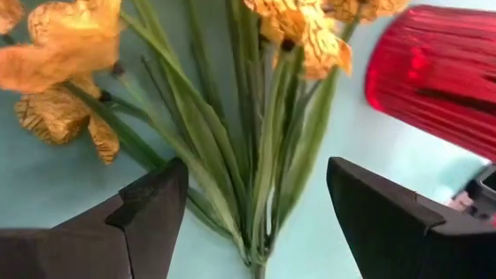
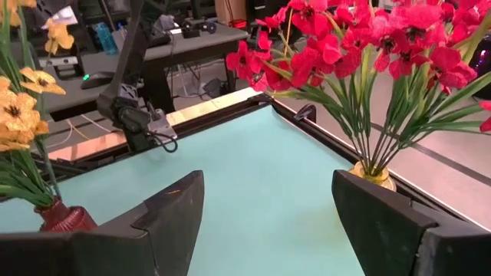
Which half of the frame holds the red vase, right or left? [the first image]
right
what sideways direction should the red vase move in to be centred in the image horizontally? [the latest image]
right
